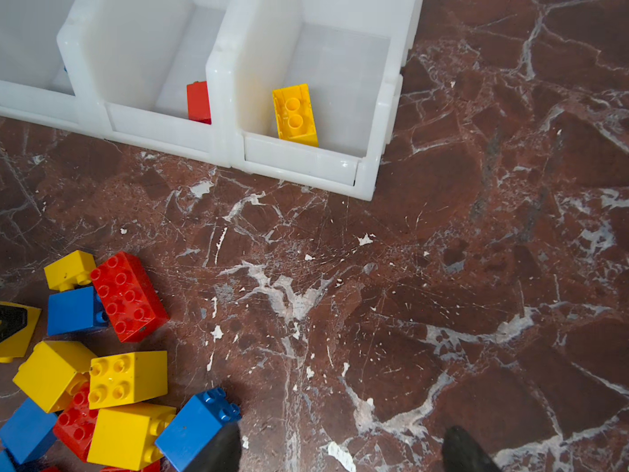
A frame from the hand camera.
1. find the forward offset of the blue brick at pixel (207,412) from the fingertips along the gripper's axis
A: 0.013 m
B: 0.024 m
C: 0.044 m
D: 0.081 m
D
2. From the wrist camera, does the yellow lego at pixel (293,108) show up left or right of the gripper?
A: right
B: left
B
3. How far would my fingertips travel in a straight line to get to the red lego at pixel (136,312)?
A: 0.332 m
B: 0.210 m
B
4. Up or down in the image to point at the yellow lego at pixel (293,108)?
A: down
B: up
B
5. Along the approach vector, what's the offset from the TCP to the yellow lego at pixel (293,108)?
A: 0.389 m
B: 0.231 m
B
6. What direction, left or right, puts the gripper in line with the blue brick at pixel (207,412)?
A: left
B: right
A
